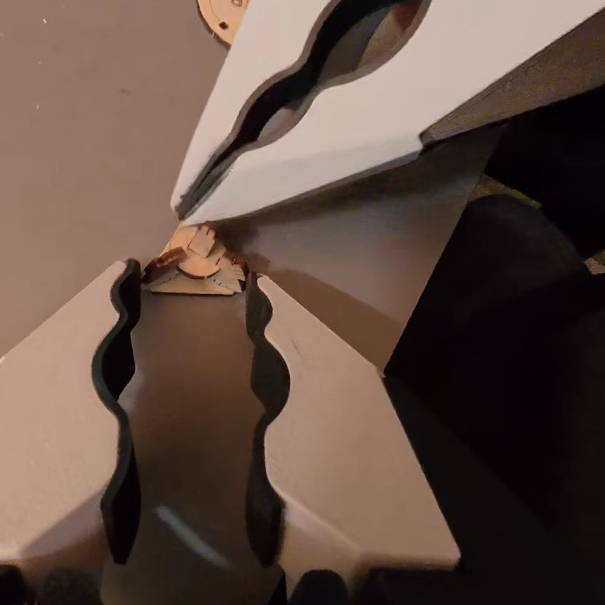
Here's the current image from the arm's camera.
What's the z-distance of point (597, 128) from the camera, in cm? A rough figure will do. 28
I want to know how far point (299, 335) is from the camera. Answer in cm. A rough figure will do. 11
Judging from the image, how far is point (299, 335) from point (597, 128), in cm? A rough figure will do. 24
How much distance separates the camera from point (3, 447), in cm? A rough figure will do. 7
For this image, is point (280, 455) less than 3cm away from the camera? No.
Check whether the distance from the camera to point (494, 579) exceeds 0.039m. Yes.
